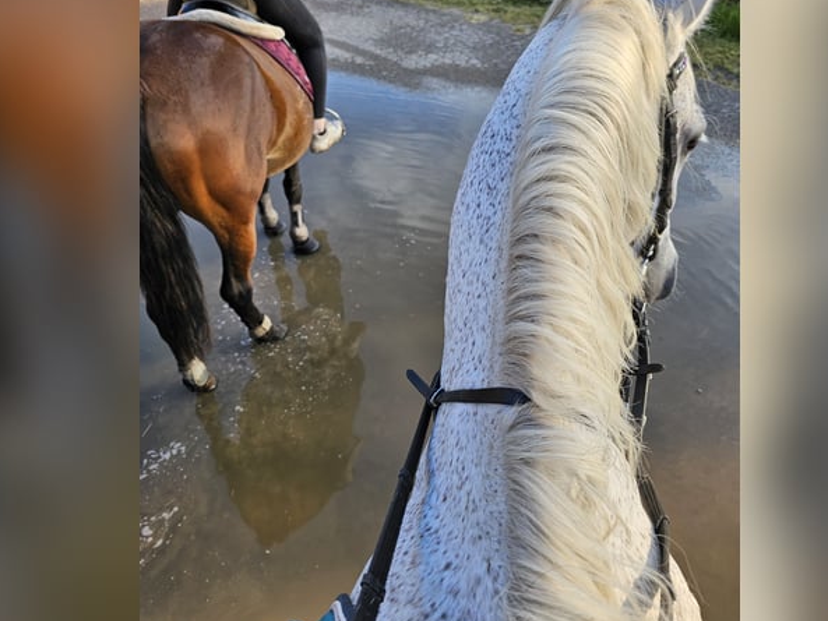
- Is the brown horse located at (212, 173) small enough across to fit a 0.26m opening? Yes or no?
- No.
